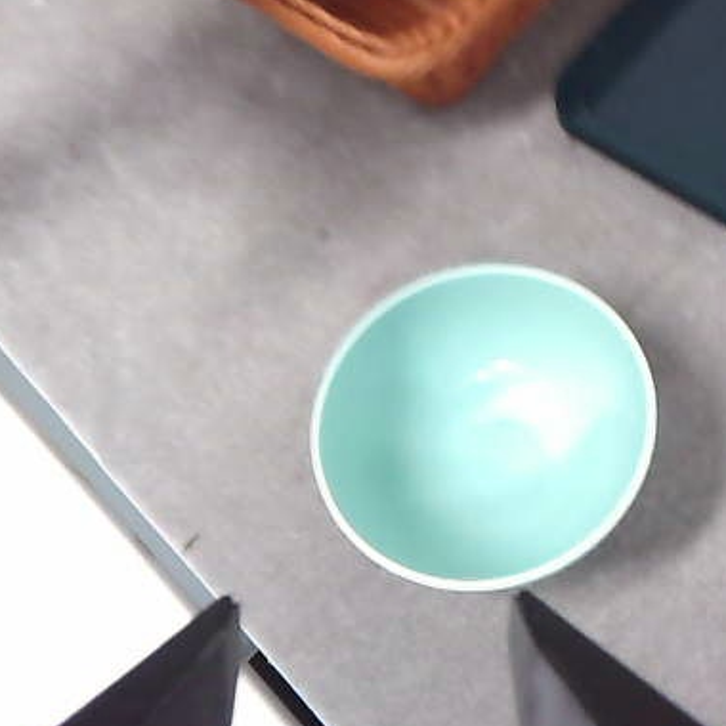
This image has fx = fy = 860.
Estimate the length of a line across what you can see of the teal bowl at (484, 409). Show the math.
True size ≈ 12.2 cm
Opposite edges: (312, 427), (654, 427)
Apparent size = 654 - 312 = 342 px
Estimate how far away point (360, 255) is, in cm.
40.5
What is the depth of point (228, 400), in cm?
39.8
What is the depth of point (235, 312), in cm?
41.5
